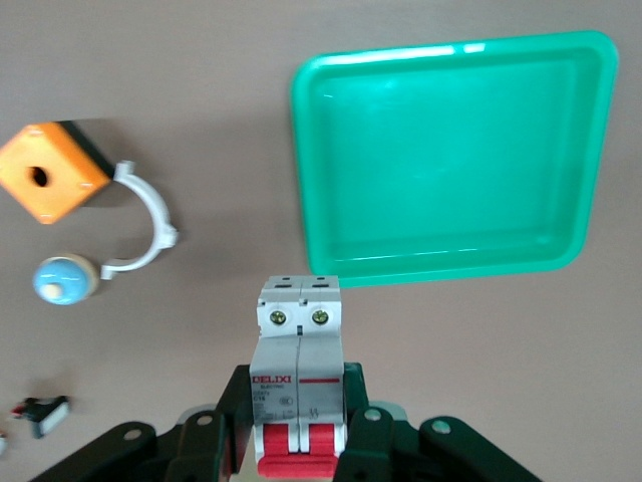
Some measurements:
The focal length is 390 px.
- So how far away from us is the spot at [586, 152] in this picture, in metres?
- 0.425m, roughly.
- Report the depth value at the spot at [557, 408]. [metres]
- 0.597m, roughly.
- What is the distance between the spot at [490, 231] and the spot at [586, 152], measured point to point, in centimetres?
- I'd say 13.3cm.
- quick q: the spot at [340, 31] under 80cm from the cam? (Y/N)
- Y.
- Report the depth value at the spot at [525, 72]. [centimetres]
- I'd say 41.8cm.
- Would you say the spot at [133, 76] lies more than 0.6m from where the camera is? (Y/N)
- N.
